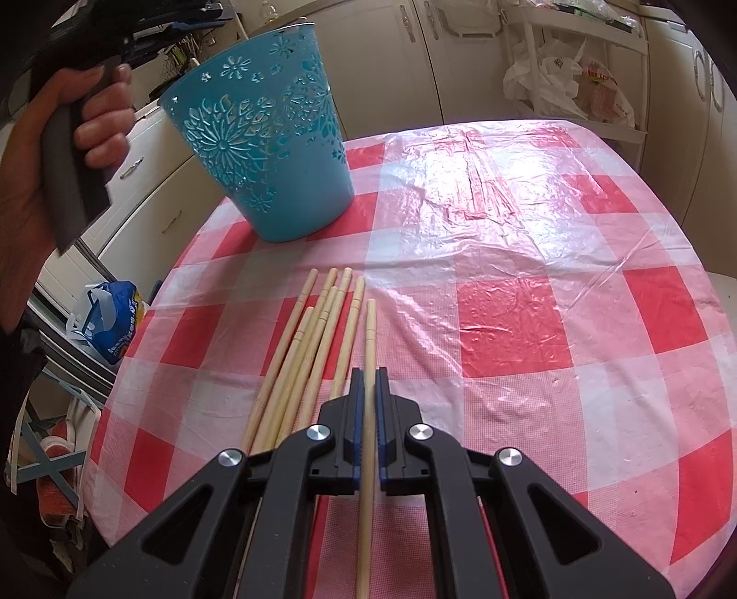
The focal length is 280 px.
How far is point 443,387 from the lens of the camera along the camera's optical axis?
121 millimetres

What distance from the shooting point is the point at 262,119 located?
13.8 cm

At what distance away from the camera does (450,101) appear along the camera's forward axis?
28.25 inches

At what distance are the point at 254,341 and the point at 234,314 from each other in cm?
3.8

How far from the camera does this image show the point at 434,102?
0.742 m

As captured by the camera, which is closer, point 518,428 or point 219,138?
point 518,428

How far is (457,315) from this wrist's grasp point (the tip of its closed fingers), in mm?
56

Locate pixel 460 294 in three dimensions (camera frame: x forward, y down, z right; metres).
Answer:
(0.149, -0.007, 0.049)

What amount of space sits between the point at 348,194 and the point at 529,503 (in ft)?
0.780

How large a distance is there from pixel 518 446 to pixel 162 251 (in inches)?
54.28

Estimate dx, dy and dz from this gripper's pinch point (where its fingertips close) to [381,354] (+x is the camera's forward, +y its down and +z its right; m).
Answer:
(0.012, -0.013, 0.004)

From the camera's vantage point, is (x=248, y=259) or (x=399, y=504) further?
(x=248, y=259)

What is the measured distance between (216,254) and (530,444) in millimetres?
294

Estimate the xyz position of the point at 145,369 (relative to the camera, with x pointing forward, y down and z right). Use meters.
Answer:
(0.184, 0.053, -0.195)

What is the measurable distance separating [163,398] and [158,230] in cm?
119.6

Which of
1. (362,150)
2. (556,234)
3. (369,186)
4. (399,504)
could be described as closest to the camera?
(399,504)

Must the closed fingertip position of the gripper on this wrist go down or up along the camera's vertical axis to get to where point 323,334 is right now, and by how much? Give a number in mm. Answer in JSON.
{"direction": "up", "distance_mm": 22}

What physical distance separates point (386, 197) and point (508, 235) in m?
0.107

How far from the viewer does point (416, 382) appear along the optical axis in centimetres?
12.6

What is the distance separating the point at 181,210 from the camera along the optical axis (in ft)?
3.486

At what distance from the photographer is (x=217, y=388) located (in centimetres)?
15.5

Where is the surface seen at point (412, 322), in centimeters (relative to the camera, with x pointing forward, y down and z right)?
(14.7, 0.8, 2.2)

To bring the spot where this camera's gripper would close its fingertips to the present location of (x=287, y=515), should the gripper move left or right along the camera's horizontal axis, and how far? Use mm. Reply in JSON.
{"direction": "left", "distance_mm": 19}

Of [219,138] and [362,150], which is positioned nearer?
[219,138]

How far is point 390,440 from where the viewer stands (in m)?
0.077

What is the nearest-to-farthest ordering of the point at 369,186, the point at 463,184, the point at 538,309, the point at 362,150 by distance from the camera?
the point at 538,309 < the point at 463,184 < the point at 369,186 < the point at 362,150

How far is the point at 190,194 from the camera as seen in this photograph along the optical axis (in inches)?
42.90
